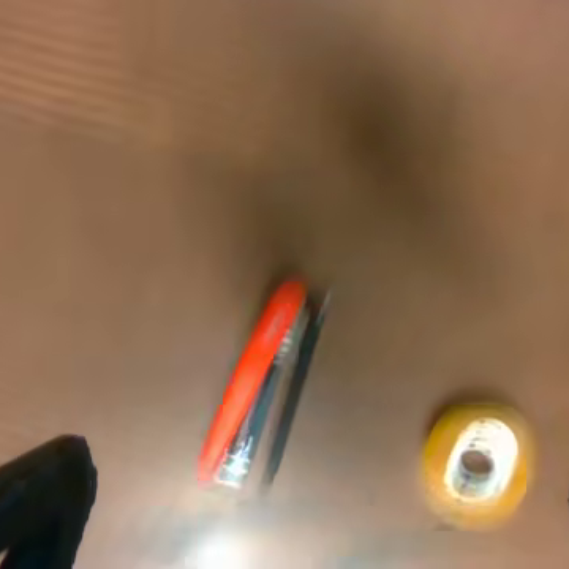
**Question:** Gripper needs to go left or right to reach the tape roll located at [479, 449]?
**Answer:** Pretty sure it's right.

**Question:** Tell me whether the jaws would still fall short of the tape roll located at [479, 449] once pushed 28 centimetres along their axis. Return a boolean.
**Answer:** false

